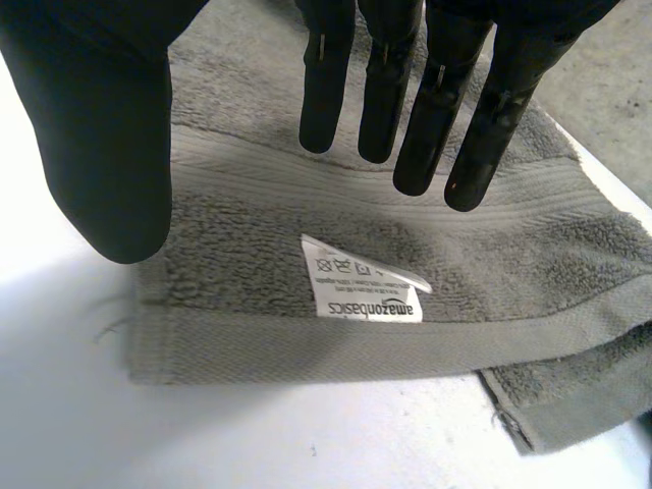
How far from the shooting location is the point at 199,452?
0.106 metres

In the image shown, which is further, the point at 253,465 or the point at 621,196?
the point at 621,196

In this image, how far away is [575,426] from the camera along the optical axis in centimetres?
16.5

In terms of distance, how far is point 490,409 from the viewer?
0.153m

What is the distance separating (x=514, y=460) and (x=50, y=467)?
5.75 inches

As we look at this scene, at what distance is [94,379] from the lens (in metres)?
0.106

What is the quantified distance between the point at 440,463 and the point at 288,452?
5.3 centimetres

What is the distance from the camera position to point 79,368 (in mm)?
106

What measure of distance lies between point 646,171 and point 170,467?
679 mm

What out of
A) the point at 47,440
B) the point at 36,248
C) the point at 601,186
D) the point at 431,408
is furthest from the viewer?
the point at 601,186

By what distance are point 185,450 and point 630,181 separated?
0.673 m

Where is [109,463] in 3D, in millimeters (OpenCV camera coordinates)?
(-52, 55, 98)

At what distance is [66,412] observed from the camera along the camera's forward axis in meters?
0.100

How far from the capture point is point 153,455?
0.102m

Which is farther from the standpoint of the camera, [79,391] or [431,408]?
[431,408]

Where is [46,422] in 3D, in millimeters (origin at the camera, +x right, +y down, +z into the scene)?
(-68, 45, 98)

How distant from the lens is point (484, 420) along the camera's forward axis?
0.149 metres

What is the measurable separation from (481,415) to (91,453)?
128 mm

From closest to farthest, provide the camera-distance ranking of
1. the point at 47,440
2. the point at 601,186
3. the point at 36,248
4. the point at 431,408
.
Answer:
the point at 47,440 < the point at 36,248 < the point at 431,408 < the point at 601,186

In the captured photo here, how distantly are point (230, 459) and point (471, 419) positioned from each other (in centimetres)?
8.8

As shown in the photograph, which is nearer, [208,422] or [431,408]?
[208,422]

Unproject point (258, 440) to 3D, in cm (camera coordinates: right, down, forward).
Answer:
(-1.8, 5.6, 11.3)

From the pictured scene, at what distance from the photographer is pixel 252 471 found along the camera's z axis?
0.353ft
